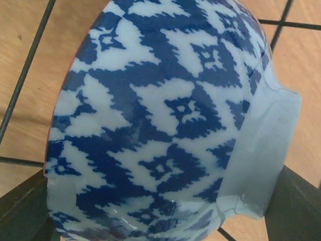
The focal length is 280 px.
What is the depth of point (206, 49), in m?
0.073
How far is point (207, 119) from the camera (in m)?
0.070
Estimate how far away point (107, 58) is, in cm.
7.0
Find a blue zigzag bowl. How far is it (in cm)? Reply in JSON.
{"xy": [156, 102], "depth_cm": 6.8}
